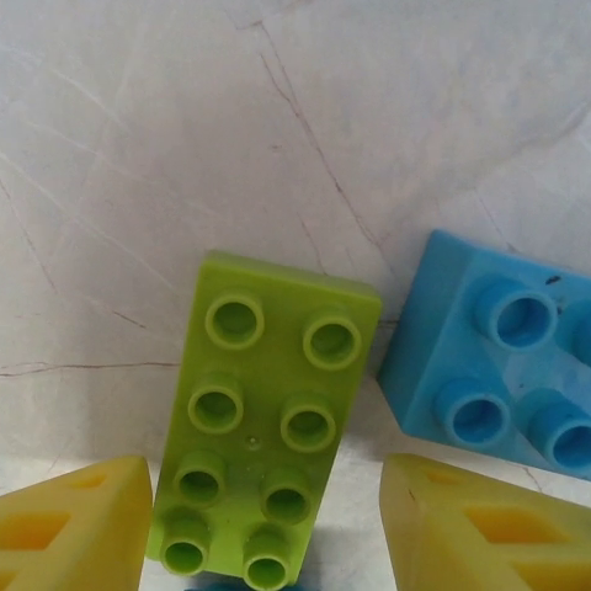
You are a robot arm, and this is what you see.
Q1. Relative to the gripper's current aim, how far over and up or down is the lime green brick @ (256, 443) in metres? Just the number. Count right and down as positive.
A1. (-0.001, -0.011)

Q2. The blue brick @ (533, 382) sits on which side of the fingers, left or right?
A2. right

Q3. Say whether I should move up or down, in my camera's view, to point at the blue brick @ (533, 382).
A3. up

